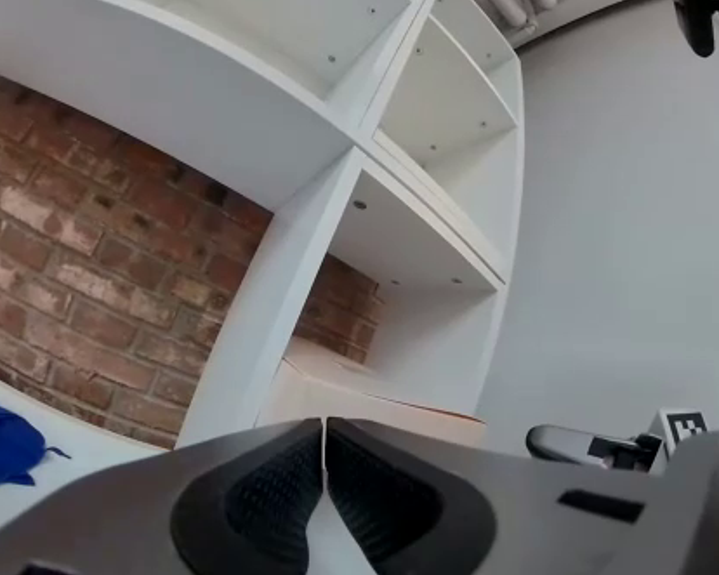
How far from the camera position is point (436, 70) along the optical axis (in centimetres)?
37.5

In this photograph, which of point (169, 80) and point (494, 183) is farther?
point (494, 183)

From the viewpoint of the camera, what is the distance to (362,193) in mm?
246

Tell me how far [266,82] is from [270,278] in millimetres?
168

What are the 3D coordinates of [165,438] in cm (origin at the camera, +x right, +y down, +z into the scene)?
(-33.2, 26.8, 34.4)

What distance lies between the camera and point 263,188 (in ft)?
1.099

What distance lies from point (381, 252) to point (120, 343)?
43.7 cm

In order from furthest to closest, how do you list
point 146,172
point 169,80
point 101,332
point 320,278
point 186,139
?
point 320,278, point 146,172, point 101,332, point 186,139, point 169,80

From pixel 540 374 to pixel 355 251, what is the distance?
0.499 meters

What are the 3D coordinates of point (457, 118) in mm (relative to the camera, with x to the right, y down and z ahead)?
(198, -327, 457)

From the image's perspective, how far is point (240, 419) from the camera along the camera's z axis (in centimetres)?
15.4

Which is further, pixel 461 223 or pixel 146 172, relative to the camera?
pixel 146 172

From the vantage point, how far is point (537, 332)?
570 mm

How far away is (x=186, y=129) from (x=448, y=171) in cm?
48.3

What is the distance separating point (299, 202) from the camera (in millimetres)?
278

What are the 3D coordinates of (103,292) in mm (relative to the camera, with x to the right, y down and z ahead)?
(-401, 6, 301)

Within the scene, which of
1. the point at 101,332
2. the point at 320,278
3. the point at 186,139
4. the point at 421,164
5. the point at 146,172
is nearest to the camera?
the point at 186,139

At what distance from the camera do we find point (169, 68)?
0.154m

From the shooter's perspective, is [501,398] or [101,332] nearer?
[101,332]

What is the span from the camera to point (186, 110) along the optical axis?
0.209 meters

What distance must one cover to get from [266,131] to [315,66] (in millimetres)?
351

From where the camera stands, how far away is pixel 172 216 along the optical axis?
368 millimetres

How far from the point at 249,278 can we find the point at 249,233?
0.511 ft
